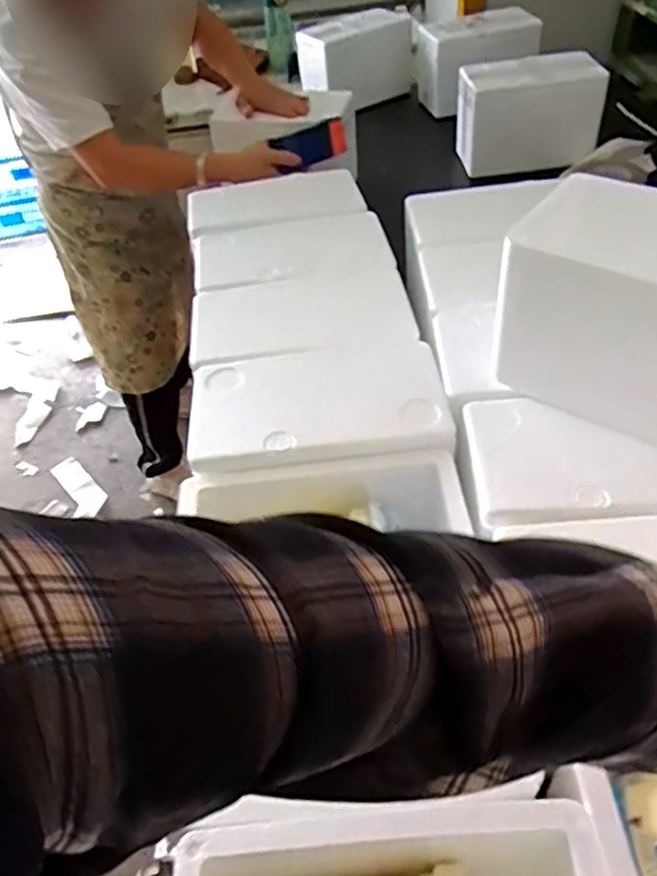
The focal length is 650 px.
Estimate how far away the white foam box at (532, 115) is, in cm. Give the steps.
Endpoints: (456, 113), (603, 113)
Real size ≈ 28.9 cm
Apparent size = 603 - 456 = 147 px
Distance = focal length * real size / apparent size = 650 * 28.9 / 147 = 127.8 cm
